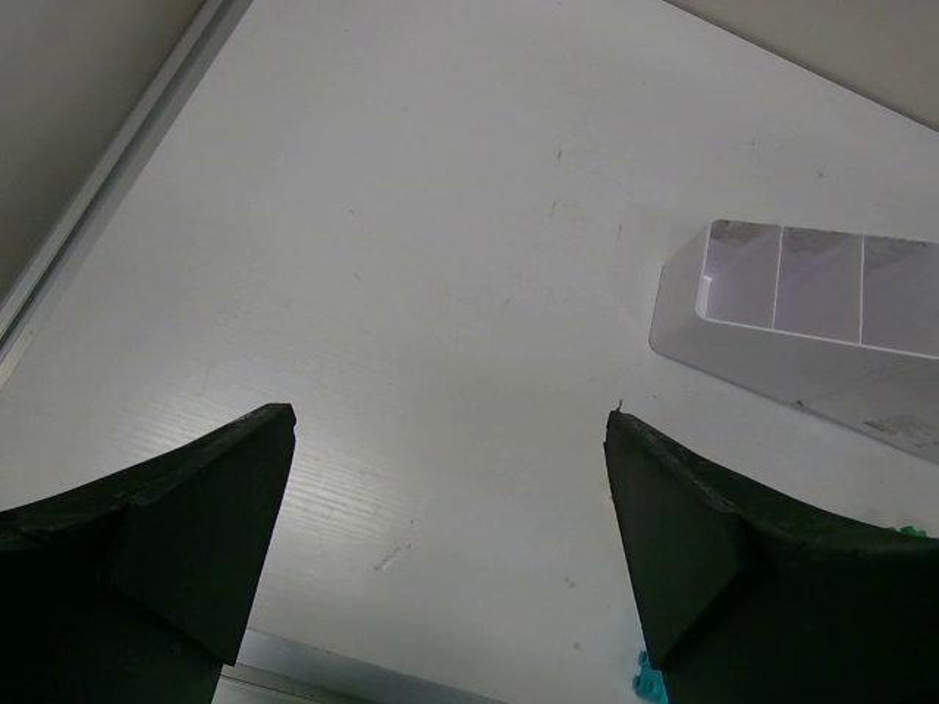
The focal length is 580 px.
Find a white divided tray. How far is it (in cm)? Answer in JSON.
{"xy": [816, 319], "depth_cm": 43.0}
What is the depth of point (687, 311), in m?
0.43
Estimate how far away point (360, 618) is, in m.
0.36
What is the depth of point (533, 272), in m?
0.47
